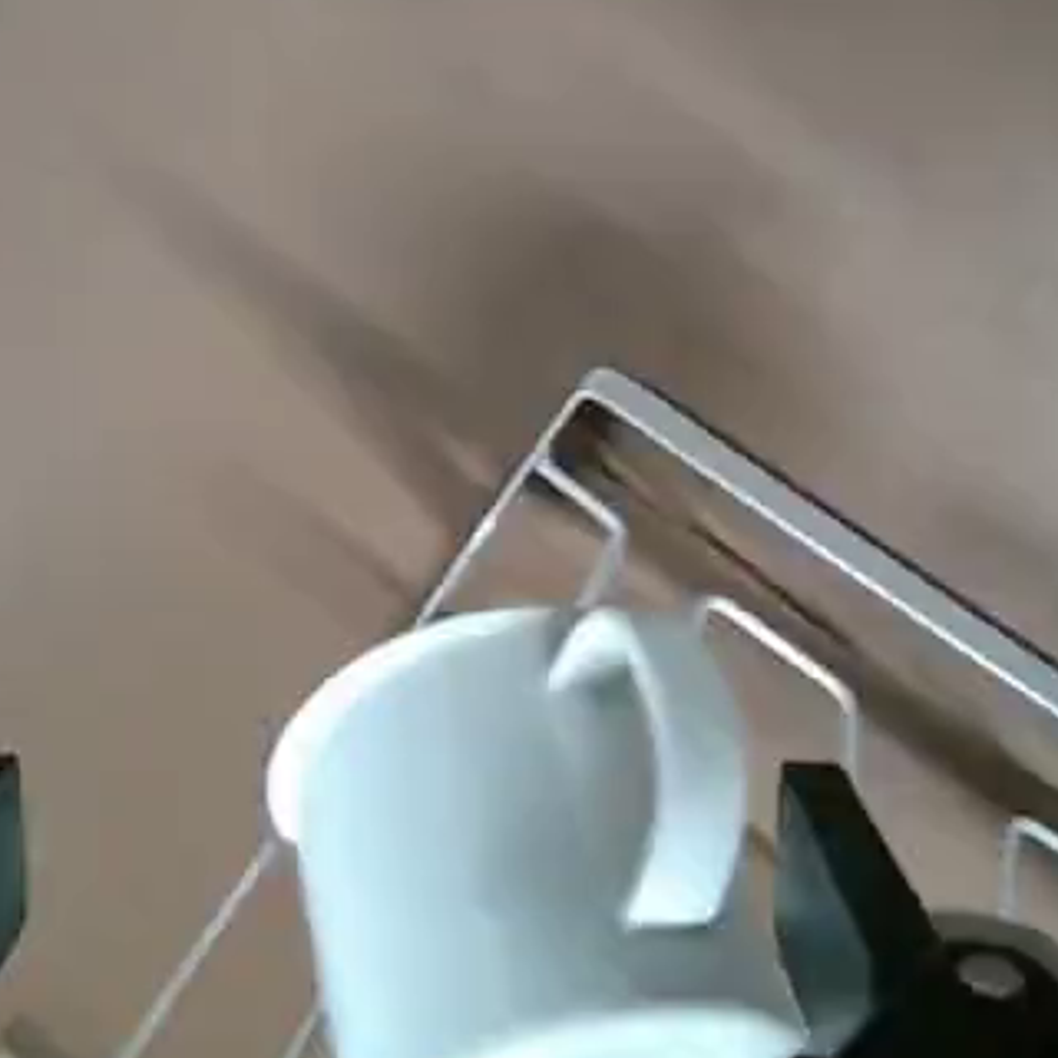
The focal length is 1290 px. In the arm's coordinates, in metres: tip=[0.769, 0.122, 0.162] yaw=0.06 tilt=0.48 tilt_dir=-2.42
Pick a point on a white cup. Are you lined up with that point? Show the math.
White cup: at (510, 795)
Spot straight below the gripper: (708, 337)
Offset right in the picture ≈ 0.005 m (as if seen from straight overhead; perspective puts the point's pixel left of the landing spot)
Offset up in the picture ≈ -0.016 m
Picture right, in the arm's axes = (cos(yaw), sin(yaw)) = (cos(0.06), sin(0.06)) = (0.998, 0.060)
Picture up, in the arm's axes = (-sin(yaw), cos(yaw)) = (-0.060, 0.998)
Move = offset right * picture right + offset up * picture up = 0.005 * (0.998, 0.060) + (-0.016) * (-0.060, 0.998) = (0.006, -0.016) m
Target = tip + move = (0.769, 0.122) + (0.006, -0.016) = (0.775, 0.106) m
Distance to move = sqrt(0.006^2 + (-0.016)^2) = 0.017 m
Lined up (within 0.02 m)? 0.017 < 0.02, so yes
